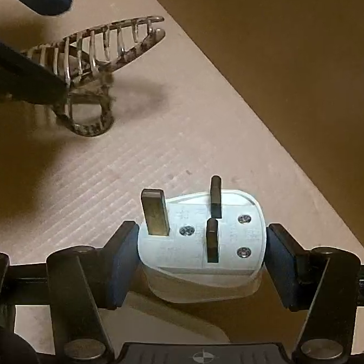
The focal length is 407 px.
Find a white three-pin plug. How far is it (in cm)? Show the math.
Pixel: (203, 242)
Opposite edges: (196, 193), (210, 301)
Size in the image = sqrt((210 - 196)**2 + (301 - 193)**2) = 109 px
Real size ~ 3.7 cm
Depth = focal length * real size / size in the image = 407 * 3.7 / 109 = 13.8 cm
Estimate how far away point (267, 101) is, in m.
0.19
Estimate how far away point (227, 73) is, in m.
0.21
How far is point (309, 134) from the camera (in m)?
0.17
